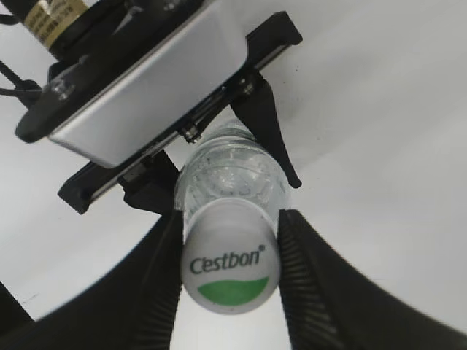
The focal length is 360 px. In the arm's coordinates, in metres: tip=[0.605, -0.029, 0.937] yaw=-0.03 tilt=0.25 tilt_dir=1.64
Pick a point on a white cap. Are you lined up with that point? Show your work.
White cap: at (230, 265)
Spot straight below the gripper: (232, 236)
Gap right in the picture ≈ 0.000 m
Gap up in the picture ≈ 0.000 m
Picture right, in the arm's axes = (cos(yaw), sin(yaw)) = (cos(-0.03), sin(-0.03)) = (1.000, -0.030)
Picture up, in the arm's axes = (-sin(yaw), cos(yaw)) = (0.030, 1.000)
Move = gap right × picture right + gap up × picture up = 0.000 × (1.000, -0.030) + 0.000 × (0.030, 1.000) = (0.000, 0.000) m
Target = tip + move = (0.605, -0.029) + (0.000, 0.000) = (0.605, -0.029) m
Distance to move = √(0.000² + 0.000²) = 0.000 m
Lined up (within 0.02 m)? 0.000 < 0.02, so yes
